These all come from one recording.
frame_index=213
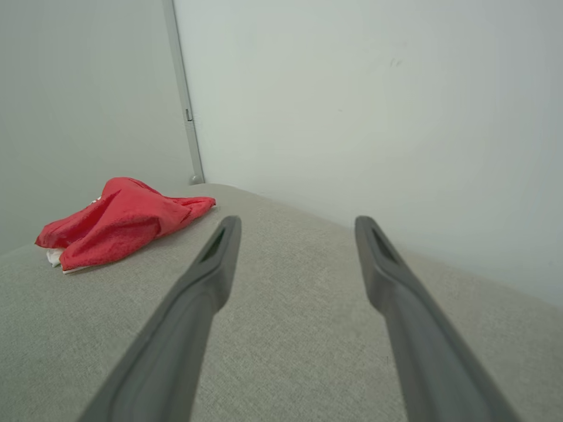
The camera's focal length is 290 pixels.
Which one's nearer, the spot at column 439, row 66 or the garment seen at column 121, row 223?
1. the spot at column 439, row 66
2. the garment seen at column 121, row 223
2
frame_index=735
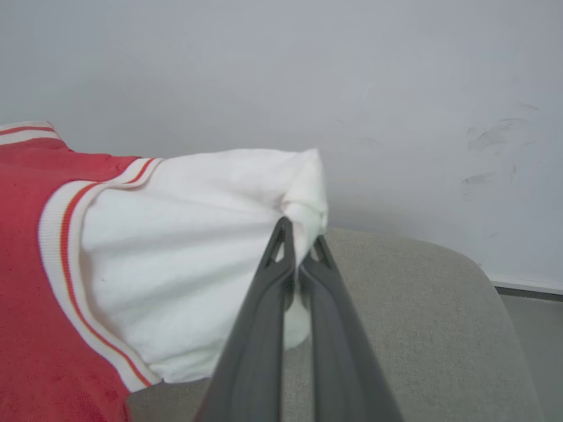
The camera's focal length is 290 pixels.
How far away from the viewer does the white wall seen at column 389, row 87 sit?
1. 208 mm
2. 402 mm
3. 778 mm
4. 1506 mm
2
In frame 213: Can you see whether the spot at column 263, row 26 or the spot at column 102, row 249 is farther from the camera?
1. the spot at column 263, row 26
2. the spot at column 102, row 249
1
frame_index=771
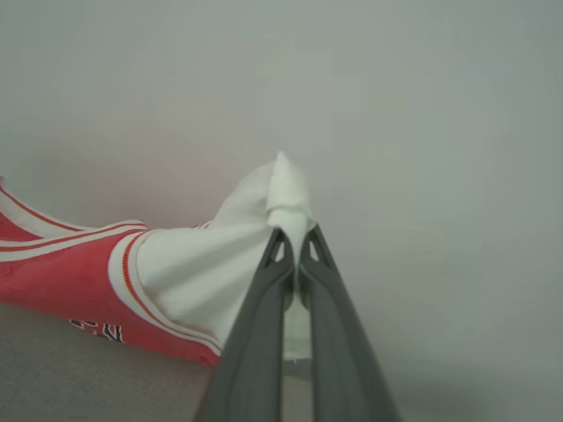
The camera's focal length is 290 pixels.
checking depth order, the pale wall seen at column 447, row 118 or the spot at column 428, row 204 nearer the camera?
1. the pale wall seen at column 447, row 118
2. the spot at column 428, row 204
1
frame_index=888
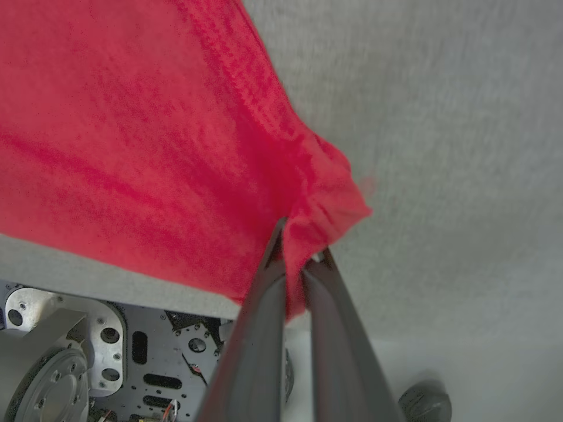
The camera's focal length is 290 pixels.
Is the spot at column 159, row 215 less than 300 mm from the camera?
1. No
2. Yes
2
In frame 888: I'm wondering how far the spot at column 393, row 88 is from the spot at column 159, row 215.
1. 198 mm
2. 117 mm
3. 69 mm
2
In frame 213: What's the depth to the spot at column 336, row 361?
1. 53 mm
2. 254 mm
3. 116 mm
2
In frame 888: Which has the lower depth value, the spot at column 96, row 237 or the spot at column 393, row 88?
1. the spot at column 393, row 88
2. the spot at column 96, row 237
1
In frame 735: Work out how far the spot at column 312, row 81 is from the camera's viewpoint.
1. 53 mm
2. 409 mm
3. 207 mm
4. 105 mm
2
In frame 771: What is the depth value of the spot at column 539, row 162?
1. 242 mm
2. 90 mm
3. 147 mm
1
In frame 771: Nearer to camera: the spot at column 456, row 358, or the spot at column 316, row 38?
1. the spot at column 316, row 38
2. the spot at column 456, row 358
1
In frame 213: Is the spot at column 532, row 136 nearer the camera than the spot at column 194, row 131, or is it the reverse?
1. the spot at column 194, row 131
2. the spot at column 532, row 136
2
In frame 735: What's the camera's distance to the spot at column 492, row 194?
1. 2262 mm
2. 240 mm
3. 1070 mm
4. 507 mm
4
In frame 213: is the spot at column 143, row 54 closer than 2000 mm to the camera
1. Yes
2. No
1
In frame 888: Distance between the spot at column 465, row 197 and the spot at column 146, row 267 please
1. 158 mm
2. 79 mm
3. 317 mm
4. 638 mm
1
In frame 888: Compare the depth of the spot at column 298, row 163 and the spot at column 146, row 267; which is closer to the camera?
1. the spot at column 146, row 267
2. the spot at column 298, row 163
2
